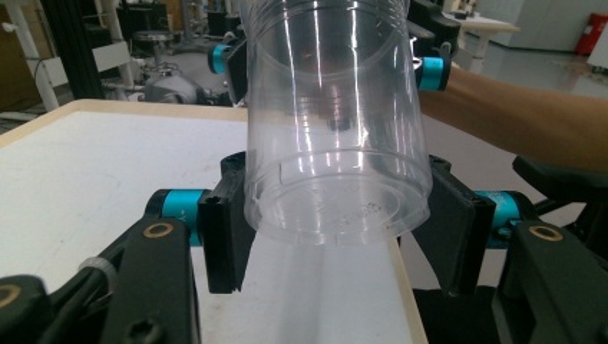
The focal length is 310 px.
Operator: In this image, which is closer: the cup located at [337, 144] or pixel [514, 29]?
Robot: cup located at [337, 144]
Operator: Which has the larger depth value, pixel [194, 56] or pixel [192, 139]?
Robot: pixel [194, 56]
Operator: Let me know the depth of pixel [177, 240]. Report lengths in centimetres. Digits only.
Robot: 6.6
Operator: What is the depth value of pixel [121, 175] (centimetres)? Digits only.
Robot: 38.2
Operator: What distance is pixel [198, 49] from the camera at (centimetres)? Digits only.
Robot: 365.7
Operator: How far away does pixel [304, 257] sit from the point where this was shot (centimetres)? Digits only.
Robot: 28.7
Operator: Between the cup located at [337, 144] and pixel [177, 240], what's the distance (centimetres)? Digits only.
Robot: 4.1
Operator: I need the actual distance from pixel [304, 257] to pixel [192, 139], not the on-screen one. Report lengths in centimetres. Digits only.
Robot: 28.5
